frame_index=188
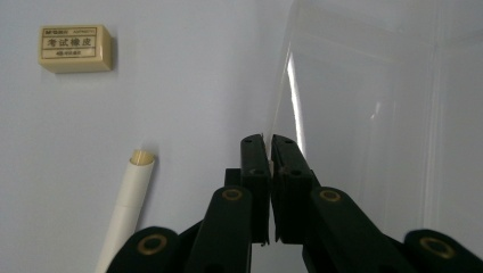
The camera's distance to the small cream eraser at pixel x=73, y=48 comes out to 13.1 cm.
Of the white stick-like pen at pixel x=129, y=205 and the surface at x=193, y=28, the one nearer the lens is the white stick-like pen at pixel x=129, y=205.
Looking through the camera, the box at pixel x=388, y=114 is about 13.2 cm away.
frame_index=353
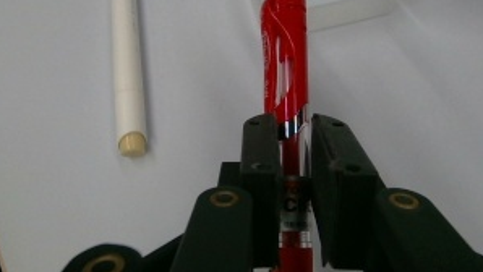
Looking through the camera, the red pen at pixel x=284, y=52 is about 8.9 cm away.
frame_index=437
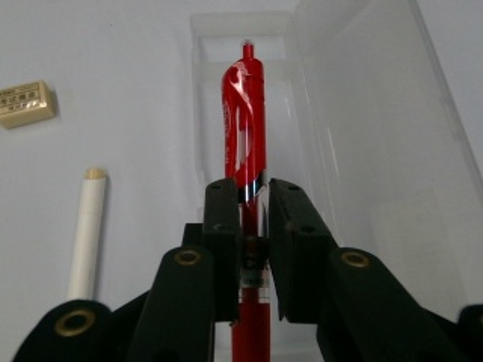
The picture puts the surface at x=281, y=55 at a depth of 23.8 cm.
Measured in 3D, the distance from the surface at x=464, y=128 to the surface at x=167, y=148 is 19.8 cm.
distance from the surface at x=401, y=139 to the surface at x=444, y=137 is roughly 2.9 cm
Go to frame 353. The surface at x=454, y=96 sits 15.9 cm from the camera.
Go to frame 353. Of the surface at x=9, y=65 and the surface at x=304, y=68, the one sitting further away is the surface at x=9, y=65.
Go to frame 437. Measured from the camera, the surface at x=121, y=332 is 5.9 cm away.
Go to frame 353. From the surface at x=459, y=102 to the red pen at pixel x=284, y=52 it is 11.3 cm.
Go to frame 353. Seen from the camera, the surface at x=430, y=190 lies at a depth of 14.6 cm.
